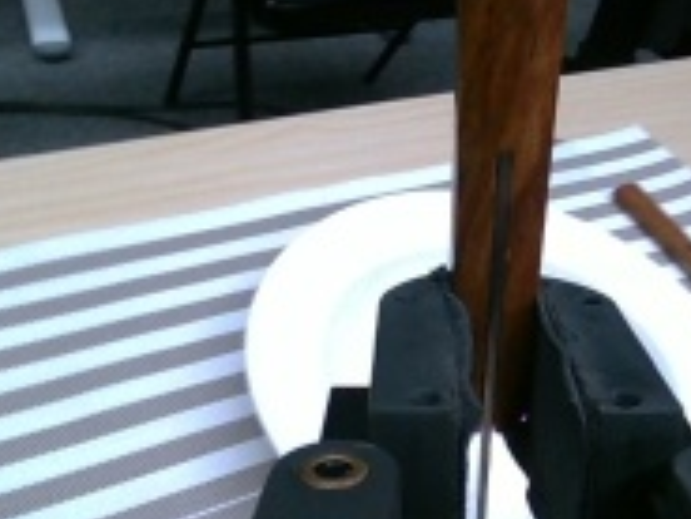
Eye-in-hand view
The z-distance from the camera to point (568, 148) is 20.0 inches.
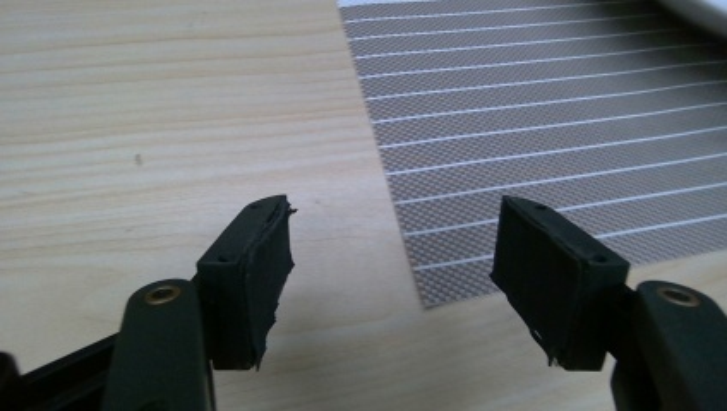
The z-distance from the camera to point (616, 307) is 2.7 inches.
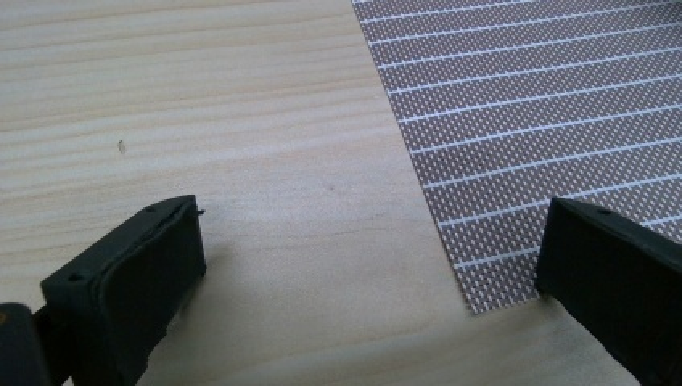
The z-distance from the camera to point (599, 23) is 5.6 inches.
